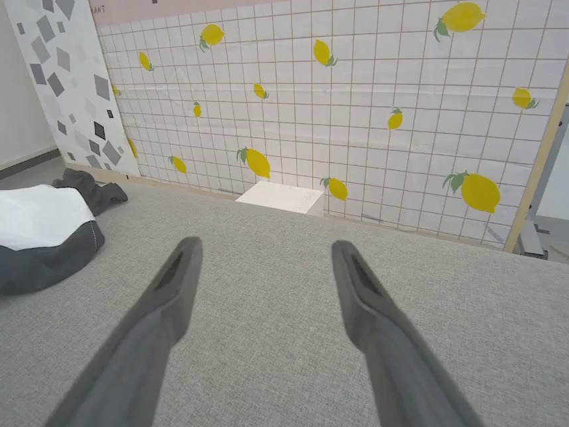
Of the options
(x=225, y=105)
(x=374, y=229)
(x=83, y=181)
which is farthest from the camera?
(x=225, y=105)

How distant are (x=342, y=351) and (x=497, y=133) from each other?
674 mm

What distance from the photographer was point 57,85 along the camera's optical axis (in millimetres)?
1264

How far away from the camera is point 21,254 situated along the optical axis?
30.4 centimetres

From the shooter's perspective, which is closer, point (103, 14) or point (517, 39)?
point (517, 39)

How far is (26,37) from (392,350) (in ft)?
5.583

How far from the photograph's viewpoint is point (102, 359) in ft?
0.197

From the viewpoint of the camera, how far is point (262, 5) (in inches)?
31.06

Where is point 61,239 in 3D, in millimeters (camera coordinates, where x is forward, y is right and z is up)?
(336, -243, -29)

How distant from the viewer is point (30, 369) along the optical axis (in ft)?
0.761

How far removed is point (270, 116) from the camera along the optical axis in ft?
3.046

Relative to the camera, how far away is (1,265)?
28.8 centimetres

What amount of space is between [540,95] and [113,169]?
1429 millimetres

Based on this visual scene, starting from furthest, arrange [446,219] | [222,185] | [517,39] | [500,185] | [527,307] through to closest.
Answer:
1. [222,185]
2. [446,219]
3. [500,185]
4. [517,39]
5. [527,307]

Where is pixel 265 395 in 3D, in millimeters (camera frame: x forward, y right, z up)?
(210, -12, -118)

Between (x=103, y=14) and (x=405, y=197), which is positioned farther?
(x=103, y=14)

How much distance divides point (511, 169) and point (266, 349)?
0.725 m

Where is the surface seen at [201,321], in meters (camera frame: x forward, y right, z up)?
(0.265, -0.069, -0.089)

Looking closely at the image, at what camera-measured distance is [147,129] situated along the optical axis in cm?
116.3

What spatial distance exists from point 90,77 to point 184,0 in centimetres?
53.9

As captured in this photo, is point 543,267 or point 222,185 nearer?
point 543,267

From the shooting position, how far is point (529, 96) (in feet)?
2.176

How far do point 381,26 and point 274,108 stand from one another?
0.322 meters
